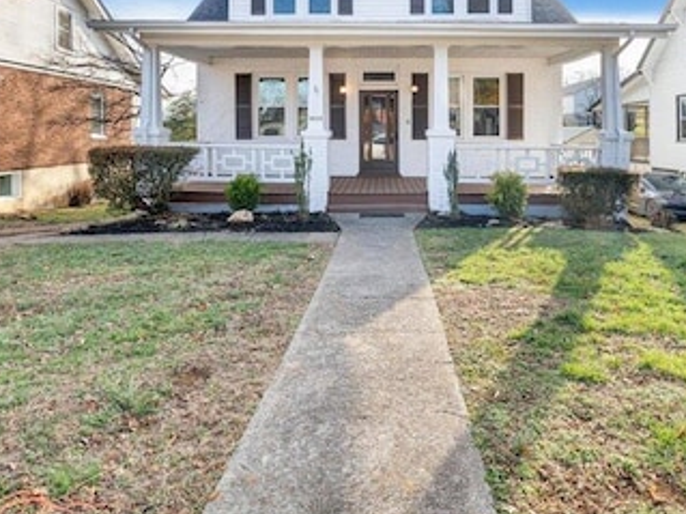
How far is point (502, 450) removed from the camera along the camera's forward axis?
334 cm

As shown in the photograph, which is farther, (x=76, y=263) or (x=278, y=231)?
(x=278, y=231)

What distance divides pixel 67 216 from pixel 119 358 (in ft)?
48.7

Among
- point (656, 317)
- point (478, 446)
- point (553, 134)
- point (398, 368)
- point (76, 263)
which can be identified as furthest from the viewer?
point (553, 134)

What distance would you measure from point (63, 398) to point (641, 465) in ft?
10.9

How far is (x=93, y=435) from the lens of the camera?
12.0ft

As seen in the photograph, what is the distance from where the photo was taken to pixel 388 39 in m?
12.1

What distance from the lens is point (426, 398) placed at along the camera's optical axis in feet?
13.1

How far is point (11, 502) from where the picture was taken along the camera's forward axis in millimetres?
3051

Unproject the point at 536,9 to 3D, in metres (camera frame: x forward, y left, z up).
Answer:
(16.28, -5.11, 6.51)

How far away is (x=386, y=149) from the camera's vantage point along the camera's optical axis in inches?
648

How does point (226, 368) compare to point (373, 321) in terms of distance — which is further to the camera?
point (373, 321)

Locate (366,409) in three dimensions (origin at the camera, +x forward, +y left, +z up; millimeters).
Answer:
(3866, -149, -886)

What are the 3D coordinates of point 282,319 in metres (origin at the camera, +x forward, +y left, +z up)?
(5.79, 0.52, -0.54)

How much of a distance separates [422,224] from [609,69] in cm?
534

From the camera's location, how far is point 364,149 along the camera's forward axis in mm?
16436

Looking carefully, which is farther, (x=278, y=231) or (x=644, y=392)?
(x=278, y=231)

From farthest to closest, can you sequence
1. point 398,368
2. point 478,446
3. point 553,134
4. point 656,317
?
point 553,134 > point 656,317 > point 398,368 > point 478,446

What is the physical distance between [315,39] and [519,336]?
8802 millimetres

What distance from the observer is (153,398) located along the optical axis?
13.4 feet

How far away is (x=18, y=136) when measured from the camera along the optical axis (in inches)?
766

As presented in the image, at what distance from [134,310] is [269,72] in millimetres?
11256

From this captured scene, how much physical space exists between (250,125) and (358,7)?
400 centimetres
